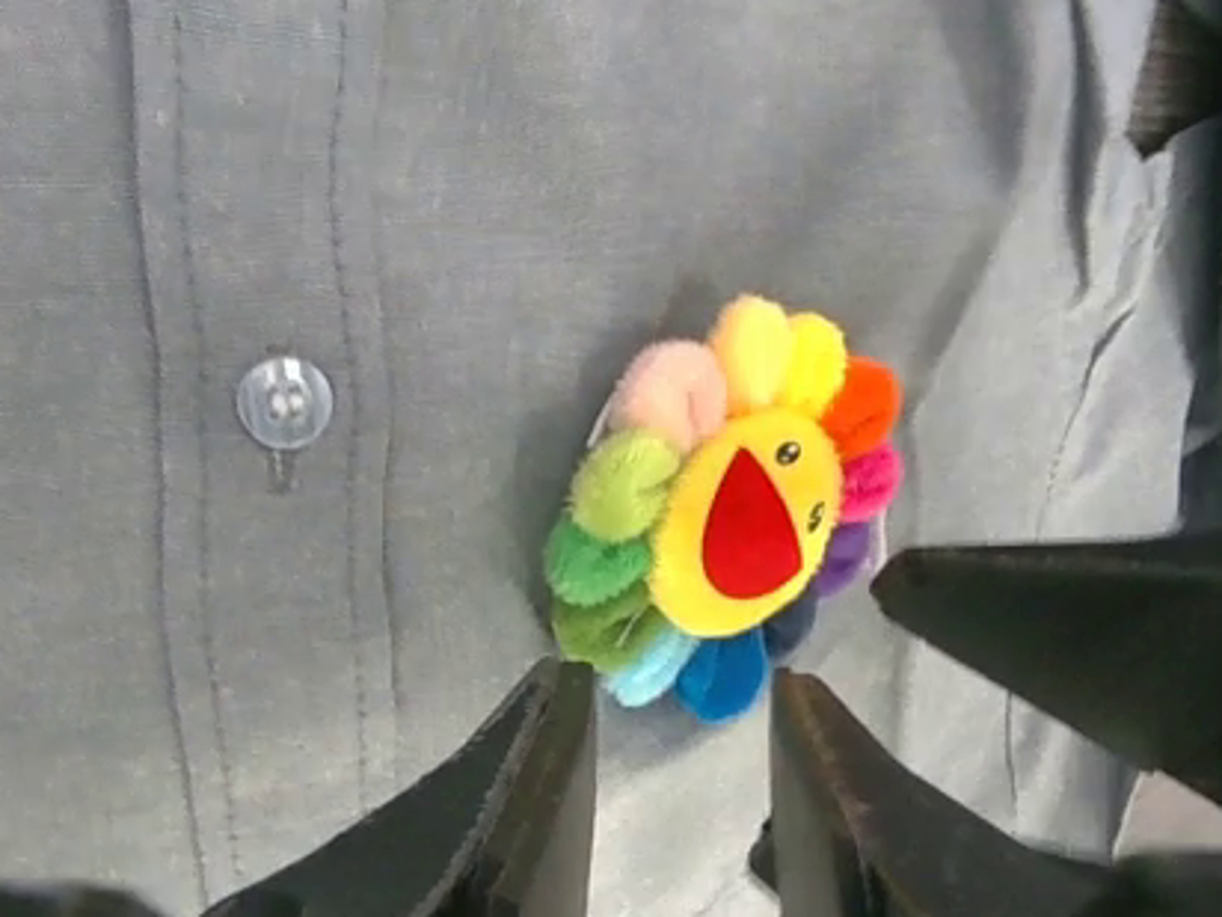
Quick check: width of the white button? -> 11 millimeters.
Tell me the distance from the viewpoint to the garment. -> 148 millimeters.
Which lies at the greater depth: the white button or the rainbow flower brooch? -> The rainbow flower brooch.
